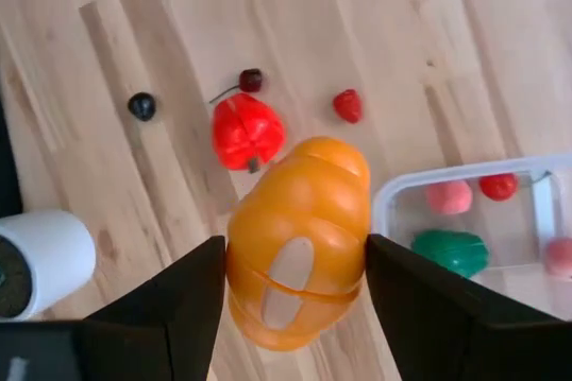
Please work out how wide the glossy red toy pepper is.
60 mm
Please work out how wide the orange toy is.
38 mm
Sanity check: how long is the orange toy really?
63 mm
In the actual world, the orange toy located at 299,222 is how far from the glossy red toy pepper located at 247,124?
181 mm
Which is nearer to us in this shot, the glossy red toy pepper or the orange toy?
the orange toy
